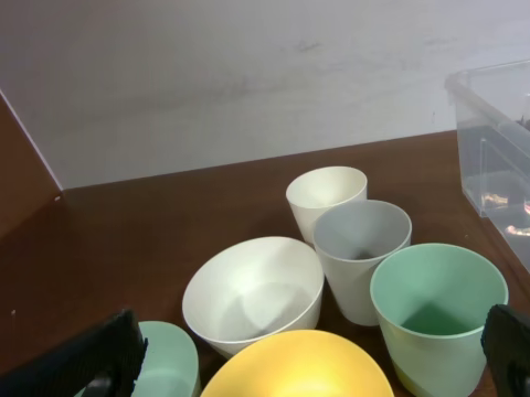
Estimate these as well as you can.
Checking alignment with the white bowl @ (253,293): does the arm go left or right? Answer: left
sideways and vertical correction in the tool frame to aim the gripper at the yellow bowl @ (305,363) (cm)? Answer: 0.8 cm to the left / 13.5 cm down
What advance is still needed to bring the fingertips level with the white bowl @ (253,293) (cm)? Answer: around 20.3 cm
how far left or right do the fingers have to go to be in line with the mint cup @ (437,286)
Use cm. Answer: 8.6 cm to the right
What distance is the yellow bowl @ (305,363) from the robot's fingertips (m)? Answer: around 0.168 m
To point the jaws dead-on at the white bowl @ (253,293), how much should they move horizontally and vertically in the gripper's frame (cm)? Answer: 6.2 cm to the left / 16.5 cm down
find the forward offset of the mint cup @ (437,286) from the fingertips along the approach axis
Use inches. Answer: around 5.2 in
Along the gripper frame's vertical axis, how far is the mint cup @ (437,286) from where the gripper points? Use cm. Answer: 9.6 cm down
